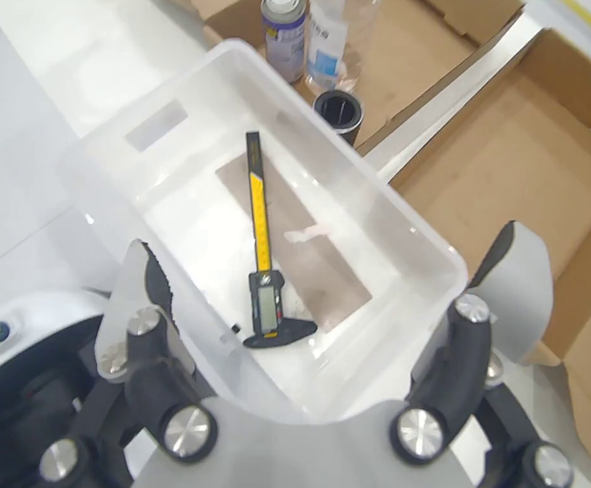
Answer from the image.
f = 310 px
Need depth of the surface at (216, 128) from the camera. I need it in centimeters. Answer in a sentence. The distance from the camera to the surface at (216, 128) is 35.6 centimeters.
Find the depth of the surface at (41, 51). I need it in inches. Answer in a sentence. The range from the camera to the surface at (41, 51) is 15.1 inches.
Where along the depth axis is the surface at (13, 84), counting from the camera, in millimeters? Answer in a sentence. The surface at (13, 84) appears at a camera distance of 1220 millimeters.
